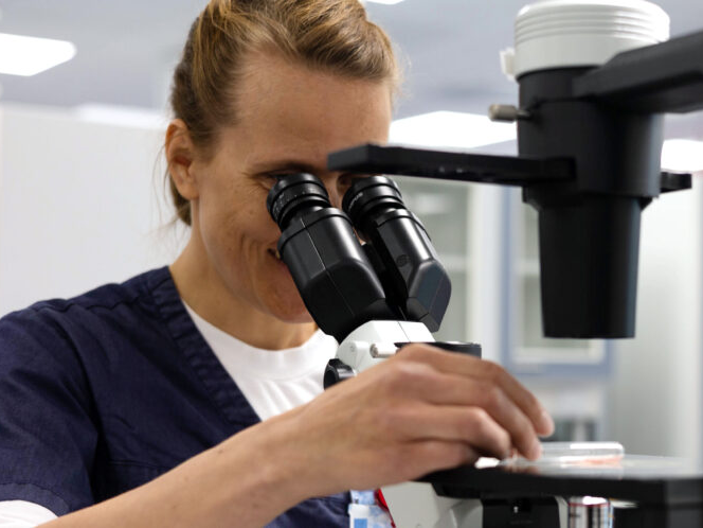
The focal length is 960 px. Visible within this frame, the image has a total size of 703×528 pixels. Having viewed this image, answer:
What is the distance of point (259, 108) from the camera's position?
1037 millimetres

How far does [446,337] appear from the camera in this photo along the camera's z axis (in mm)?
3382

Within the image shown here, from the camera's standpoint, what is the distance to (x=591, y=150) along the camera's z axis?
1.99 feet

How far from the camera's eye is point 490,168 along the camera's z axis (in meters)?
0.60

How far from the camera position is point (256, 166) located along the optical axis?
1025mm

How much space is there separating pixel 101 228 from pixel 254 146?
0.93 metres

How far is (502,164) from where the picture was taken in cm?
60

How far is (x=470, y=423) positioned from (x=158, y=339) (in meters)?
0.65

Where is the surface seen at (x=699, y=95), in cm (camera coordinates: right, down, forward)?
(21, -10, 58)

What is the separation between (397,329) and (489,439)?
23 cm

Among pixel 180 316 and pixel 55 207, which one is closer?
pixel 180 316

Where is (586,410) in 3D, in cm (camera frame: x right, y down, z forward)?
(87, 54, 355)

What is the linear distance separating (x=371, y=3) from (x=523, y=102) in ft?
10.7

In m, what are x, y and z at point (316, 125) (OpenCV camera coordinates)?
(-0.04, -0.14, 1.00)

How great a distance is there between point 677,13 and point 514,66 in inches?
146

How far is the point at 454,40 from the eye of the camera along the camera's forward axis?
4.42 m

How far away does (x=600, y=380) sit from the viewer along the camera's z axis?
11.7 feet

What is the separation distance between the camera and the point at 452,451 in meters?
0.56

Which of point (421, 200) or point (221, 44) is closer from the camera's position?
point (221, 44)

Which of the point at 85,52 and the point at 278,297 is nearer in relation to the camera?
the point at 278,297

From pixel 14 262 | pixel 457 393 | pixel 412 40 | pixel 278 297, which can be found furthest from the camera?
pixel 412 40

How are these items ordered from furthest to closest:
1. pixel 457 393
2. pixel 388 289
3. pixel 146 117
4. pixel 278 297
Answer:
pixel 146 117 → pixel 278 297 → pixel 388 289 → pixel 457 393

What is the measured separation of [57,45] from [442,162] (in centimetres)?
449
